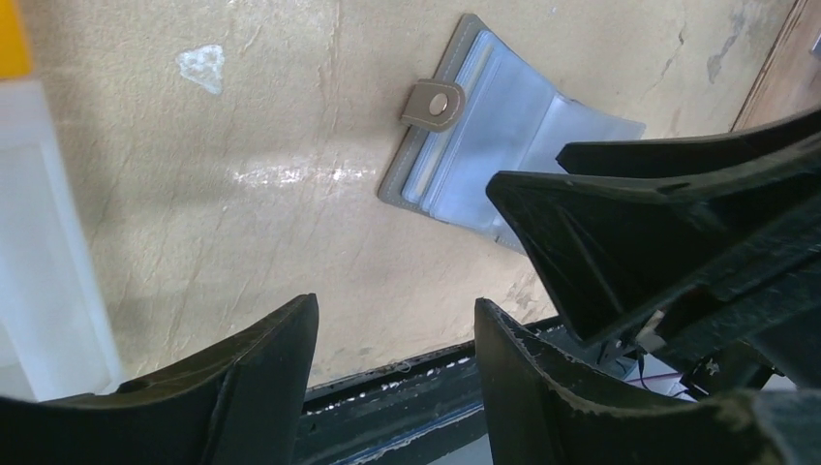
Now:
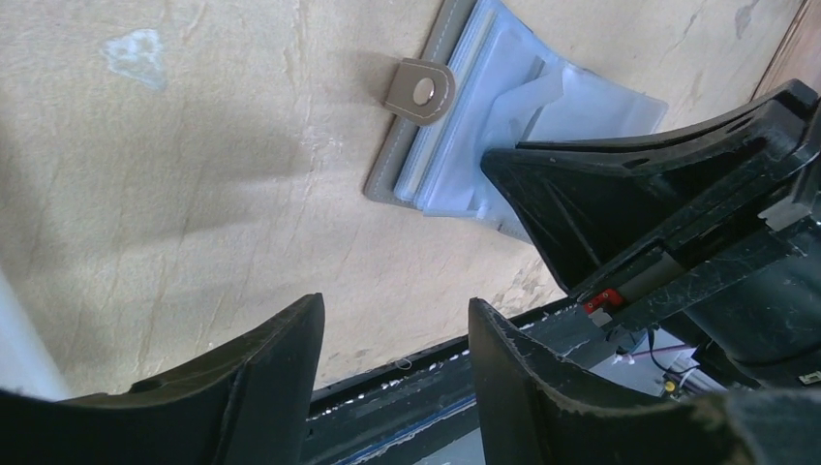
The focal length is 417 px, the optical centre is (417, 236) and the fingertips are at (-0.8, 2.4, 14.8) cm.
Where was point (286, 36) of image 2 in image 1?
[321, 56]
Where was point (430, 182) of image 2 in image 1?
[435, 190]
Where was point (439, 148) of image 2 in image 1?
[444, 159]
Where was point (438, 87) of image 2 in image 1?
[450, 101]
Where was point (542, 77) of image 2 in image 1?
[535, 105]
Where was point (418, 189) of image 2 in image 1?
[425, 194]
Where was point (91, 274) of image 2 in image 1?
[141, 249]
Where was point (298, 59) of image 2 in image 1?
[330, 76]
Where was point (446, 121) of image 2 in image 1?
[451, 135]
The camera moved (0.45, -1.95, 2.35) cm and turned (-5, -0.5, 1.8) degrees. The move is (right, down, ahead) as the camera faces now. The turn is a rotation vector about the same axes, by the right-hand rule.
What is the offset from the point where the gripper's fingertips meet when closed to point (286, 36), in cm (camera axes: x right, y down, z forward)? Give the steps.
In image 1: (321, 56)
Lens distortion: small
With the camera's turn undone = (321, 56) rotated by (5, 0.5, -1.8) degrees = (314, 15)
Disparity in x = 314 - 286 = 28 px
Pixels from centre = 314 - 417 = -103 px
Depth = (focal length * move right - pixels from centre * move ahead) / disparity = (417 * 0.45 - (-103) * 2.35) / 28 = (187.65 - (-242.05)) / 28 = 429.7 / 28 = 15.3 cm
Right of the camera = (x - centre x) * depth / focal length = (286 - 417) * 15.3 / 417 = -4.8 cm
Down from the camera = (y - centre y) * depth / focal length = (36 - 236) * 15.3 / 417 = -7.3 cm
Offset = (right, down, depth) - fingertips = (-4.8, -7.3, 15.3) - (-0.8, 2.4, 14.8) = (-4.0, -9.7, 0.5) cm
Between the fingers? no
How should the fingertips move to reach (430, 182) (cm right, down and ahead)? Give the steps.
In image 1: (435, 190)
Lens distortion: small
With the camera's turn undone = (435, 190) rotated by (5, 0.5, -1.8) degrees = (437, 152)
Disparity in y = 152 - 182 = -30 px
Pixels from centre = 152 - 236 = -84 px
Depth = (focal length * move down - pixels from centre * move ahead) / disparity = (417 * (-1.95) - (-84) * 2.35) / (-30) = (-813.15 - (-197.4)) / (-30) = -615.75 / (-30) = 20.5 cm
Right of the camera = (x - centre x) * depth / focal length = (430 - 417) * 20.5 / 417 = 0.6 cm
Down from the camera = (y - centre y) * depth / focal length = (182 - 236) * 20.5 / 417 = -2.7 cm
Offset = (right, down, depth) - fingertips = (0.6, -2.7, 20.5) - (-0.8, 2.4, 14.8) = (1.4, -5.1, 5.7) cm
Between the fingers? no
